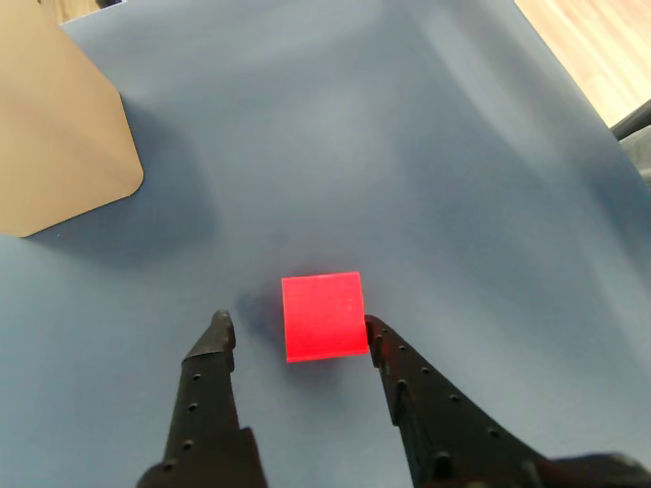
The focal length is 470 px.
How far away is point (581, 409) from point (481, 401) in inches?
2.28

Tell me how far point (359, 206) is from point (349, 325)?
0.071 meters

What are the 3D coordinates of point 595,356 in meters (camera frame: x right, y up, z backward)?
(0.139, -0.062, -0.189)

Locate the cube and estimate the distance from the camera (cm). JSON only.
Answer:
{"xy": [322, 317], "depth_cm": 15.2}

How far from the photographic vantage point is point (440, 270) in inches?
7.89

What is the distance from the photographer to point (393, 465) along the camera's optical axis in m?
0.166

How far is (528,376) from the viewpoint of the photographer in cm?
18.4

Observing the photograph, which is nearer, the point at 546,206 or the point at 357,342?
the point at 357,342

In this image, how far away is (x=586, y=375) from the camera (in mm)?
185

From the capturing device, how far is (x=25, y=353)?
16.6 cm

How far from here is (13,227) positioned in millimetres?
172

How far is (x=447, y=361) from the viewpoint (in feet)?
0.605

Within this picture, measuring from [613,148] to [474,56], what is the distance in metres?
0.105

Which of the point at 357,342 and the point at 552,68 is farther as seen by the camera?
the point at 552,68

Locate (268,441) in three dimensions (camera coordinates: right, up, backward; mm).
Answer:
(-19, -83, -166)

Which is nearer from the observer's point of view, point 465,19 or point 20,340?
point 20,340

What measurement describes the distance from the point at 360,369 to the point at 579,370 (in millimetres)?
110

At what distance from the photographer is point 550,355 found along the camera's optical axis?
0.188 meters
